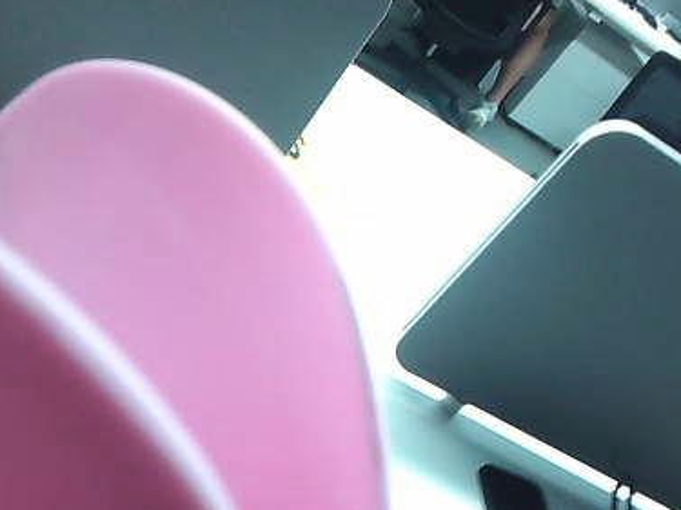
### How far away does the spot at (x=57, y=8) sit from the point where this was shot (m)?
Roughly 0.640m from the viewpoint.

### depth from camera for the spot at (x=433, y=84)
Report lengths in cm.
About 366.1cm.

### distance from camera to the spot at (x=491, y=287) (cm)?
It's about 77.4cm away.

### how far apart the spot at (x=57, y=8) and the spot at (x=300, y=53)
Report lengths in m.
~0.190m

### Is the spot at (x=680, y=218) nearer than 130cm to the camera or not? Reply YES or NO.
YES

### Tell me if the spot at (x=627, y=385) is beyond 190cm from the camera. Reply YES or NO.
NO

